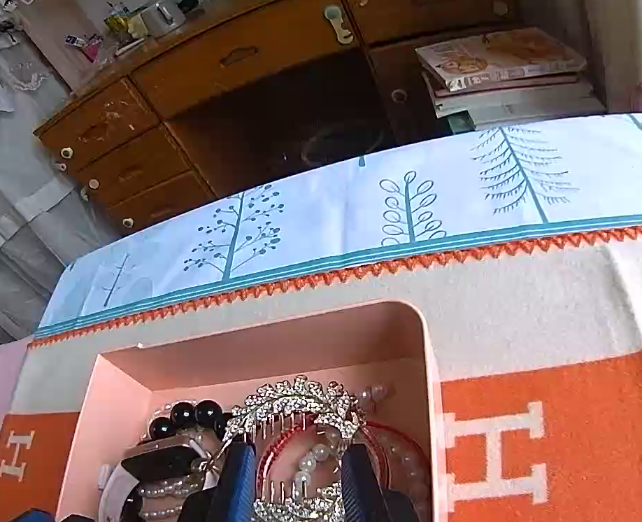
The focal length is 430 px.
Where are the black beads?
In the pink box.
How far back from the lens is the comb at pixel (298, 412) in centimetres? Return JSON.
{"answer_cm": 16.9}
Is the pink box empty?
No, it holds jewelry.
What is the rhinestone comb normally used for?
Decorating or holding hair.
